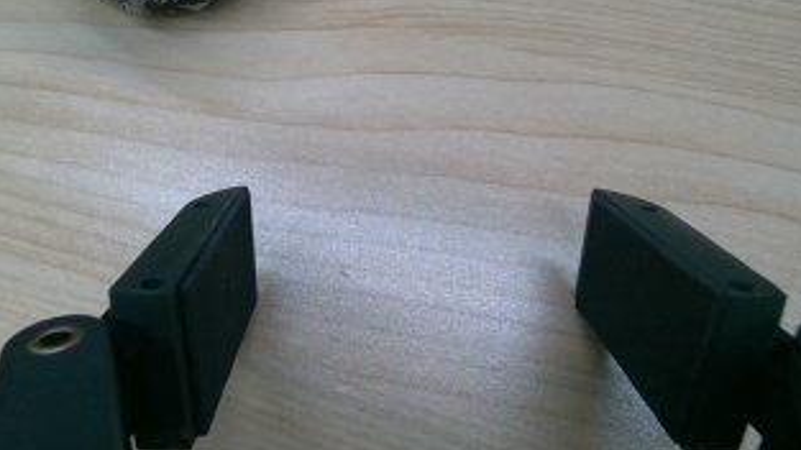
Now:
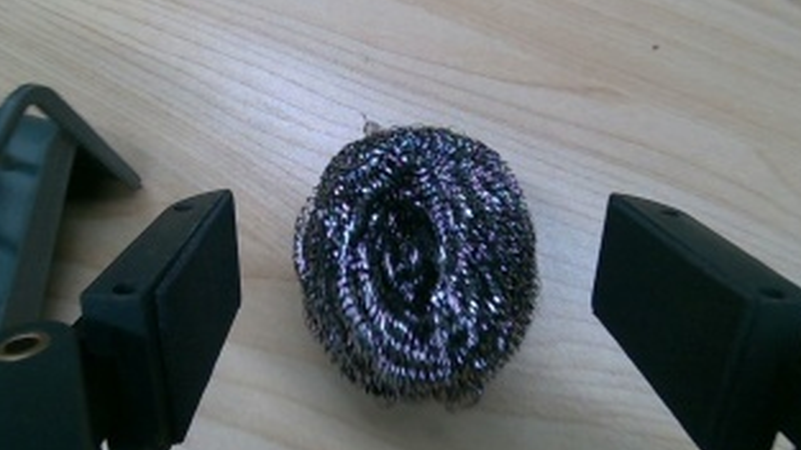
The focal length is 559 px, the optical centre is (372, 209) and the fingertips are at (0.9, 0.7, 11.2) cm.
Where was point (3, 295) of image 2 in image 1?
out of view
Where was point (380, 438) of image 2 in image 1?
[147, 67]
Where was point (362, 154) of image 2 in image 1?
out of view
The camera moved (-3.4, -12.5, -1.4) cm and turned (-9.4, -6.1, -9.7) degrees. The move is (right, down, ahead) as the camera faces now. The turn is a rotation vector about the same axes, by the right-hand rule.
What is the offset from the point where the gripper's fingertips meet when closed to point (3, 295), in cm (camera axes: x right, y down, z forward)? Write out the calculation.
In image 1: out of view, so can't triangulate
Estimated depth ≈ 13.1 cm
Right of the camera = (x - centre x) * depth / focal length = (3 - 372) * 13.1 / 559 = -8.6 cm
Down from the camera = (y - centre y) * depth / focal length = (295 - 209) * 13.1 / 559 = 2.0 cm
From the fingertips = (right, down, depth) - fingertips = (-8.6, 2.0, 13.1) - (0.9, 0.7, 11.2) = (-9.5, 1.3, 1.9) cm
Between the fingers? no
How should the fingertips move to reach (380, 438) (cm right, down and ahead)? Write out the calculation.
In image 1: (147, 67)
Lens distortion: small
With the camera's turn undone = (147, 67) rotated by (9.4, 6.1, 9.7) degrees = (237, -61)
Disparity in y = -61 - 438 = -499 px
Pixels from centre = -61 - 209 = -270 px
Depth = (focal length * move down - pixels from centre * move ahead) / disparity = (559 * (-12.5) - (-270) * (-1.4)) / (-499) = (-6987.5 - 378) / (-499) = -7365.5 / (-499) = 14.8 cm
Right of the camera = (x - centre x) * depth / focal length = (380 - 372) * 14.8 / 559 = 0.2 cm
Down from the camera = (y - centre y) * depth / focal length = (438 - 209) * 14.8 / 559 = 6.1 cm
From the fingertips = (right, down, depth) - fingertips = (0.2, 6.1, 14.8) - (0.9, 0.7, 11.2) = (-0.7, 5.4, 3.6) cm
Between the fingers? no
